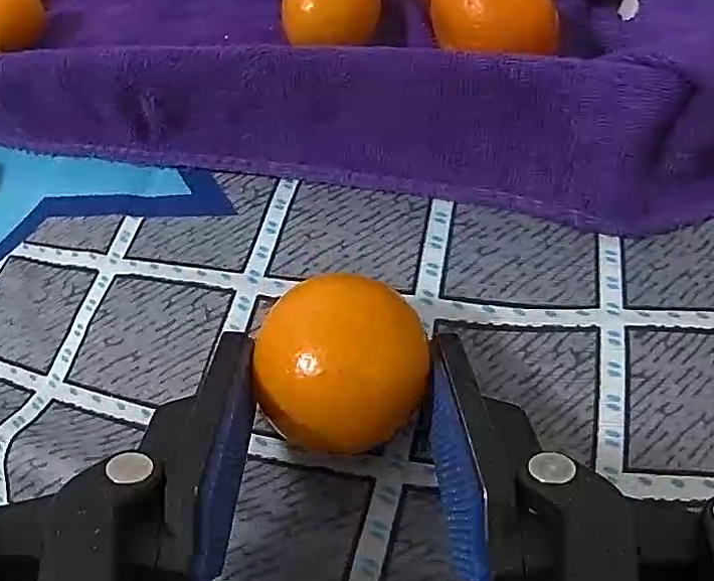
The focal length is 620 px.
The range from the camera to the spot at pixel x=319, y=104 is 14.9 centimetres.
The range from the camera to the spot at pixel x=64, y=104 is 16.8 centimetres.
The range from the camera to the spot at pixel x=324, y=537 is 11.3 centimetres.
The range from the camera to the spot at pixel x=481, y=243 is 14.8 centimetres.
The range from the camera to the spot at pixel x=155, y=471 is 8.0 centimetres.
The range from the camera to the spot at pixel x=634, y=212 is 14.0 centimetres.
